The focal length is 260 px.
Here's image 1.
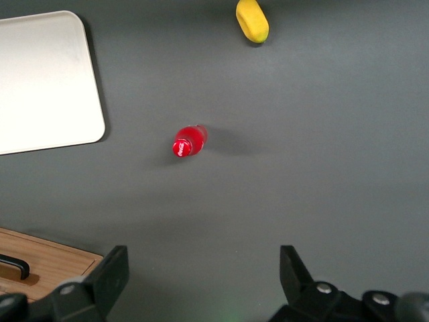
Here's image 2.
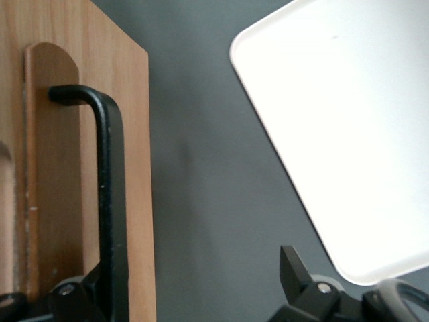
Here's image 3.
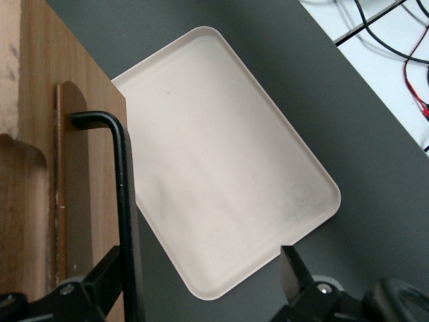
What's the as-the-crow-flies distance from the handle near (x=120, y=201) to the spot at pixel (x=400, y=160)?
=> 16.9 in
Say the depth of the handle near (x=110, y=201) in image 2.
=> 4.5 in
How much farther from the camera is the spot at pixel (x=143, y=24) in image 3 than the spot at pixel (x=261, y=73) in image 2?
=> 3.5 in
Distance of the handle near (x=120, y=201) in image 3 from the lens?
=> 5.4 in
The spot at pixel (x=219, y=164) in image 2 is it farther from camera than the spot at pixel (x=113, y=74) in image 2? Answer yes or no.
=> Yes
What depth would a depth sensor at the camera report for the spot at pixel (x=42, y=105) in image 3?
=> 5.3 in
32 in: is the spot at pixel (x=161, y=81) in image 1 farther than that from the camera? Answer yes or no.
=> No
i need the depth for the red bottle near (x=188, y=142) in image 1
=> 18.1 in
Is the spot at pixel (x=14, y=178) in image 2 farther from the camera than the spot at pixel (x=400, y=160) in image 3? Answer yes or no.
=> No
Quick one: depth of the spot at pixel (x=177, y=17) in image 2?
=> 15.3 in
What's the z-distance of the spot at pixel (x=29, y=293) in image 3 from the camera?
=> 4.7 in
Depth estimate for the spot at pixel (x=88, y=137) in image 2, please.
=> 6.3 in
